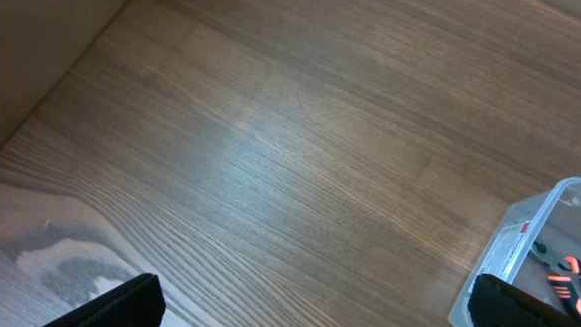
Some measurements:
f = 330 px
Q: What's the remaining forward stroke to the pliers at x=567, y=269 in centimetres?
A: 20.9
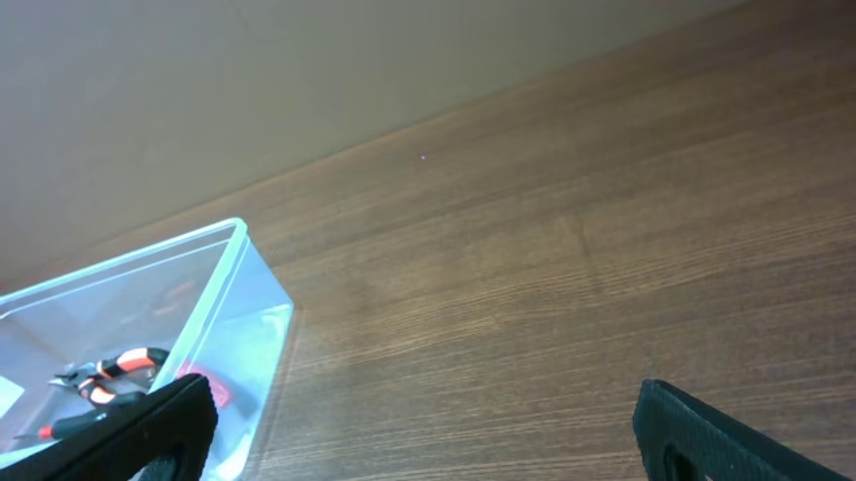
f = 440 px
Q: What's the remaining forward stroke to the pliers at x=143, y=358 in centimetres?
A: 24.9
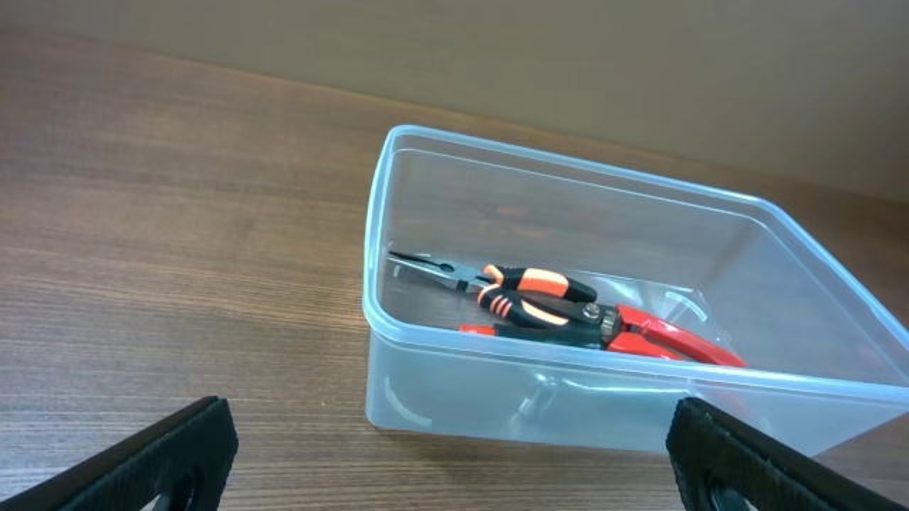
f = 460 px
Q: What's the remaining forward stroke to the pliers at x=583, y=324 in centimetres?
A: 21.4
